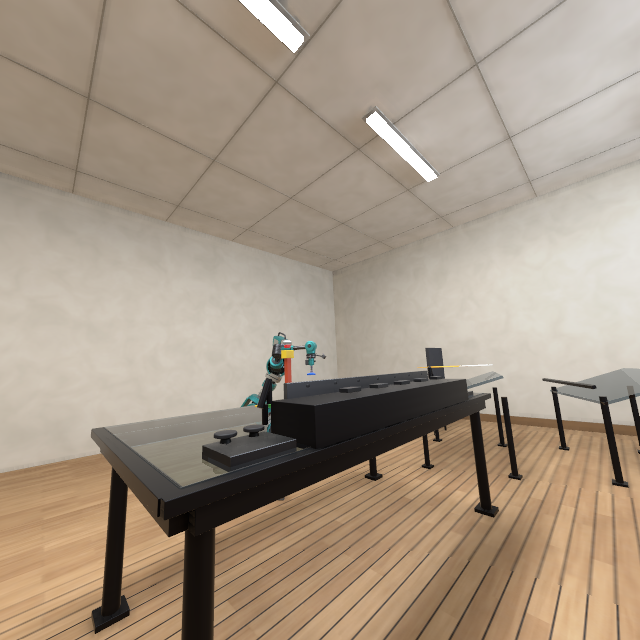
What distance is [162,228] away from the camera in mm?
4754

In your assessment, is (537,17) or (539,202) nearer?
(537,17)

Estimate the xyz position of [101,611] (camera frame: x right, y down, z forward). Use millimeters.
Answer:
(-940, 1254, 1204)

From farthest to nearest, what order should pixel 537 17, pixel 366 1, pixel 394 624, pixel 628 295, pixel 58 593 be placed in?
pixel 628 295 > pixel 537 17 > pixel 366 1 > pixel 58 593 > pixel 394 624

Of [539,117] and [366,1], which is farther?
[539,117]

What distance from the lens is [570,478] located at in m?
2.404

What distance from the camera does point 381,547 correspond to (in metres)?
1.606

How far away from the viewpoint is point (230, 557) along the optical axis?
1574mm

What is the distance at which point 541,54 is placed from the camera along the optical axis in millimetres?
2403

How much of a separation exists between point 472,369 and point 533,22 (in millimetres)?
4390

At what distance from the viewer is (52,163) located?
3.397 metres

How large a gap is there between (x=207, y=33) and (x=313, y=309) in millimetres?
5257

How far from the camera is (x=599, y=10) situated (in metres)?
2.113

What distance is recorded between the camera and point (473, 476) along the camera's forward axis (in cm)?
252.9

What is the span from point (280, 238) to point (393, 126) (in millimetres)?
3089

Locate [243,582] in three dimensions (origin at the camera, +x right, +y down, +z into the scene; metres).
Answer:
(-0.379, 1.300, 1.385)

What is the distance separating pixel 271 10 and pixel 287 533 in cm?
352.3

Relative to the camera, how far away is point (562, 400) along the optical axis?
13.447 ft

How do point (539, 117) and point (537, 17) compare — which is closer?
point (537, 17)

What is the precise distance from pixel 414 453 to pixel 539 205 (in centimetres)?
435.2

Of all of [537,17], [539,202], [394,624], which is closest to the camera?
[394,624]

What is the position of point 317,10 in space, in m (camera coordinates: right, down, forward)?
(-0.018, -2.259, 2.042)

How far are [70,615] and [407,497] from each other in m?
2.025
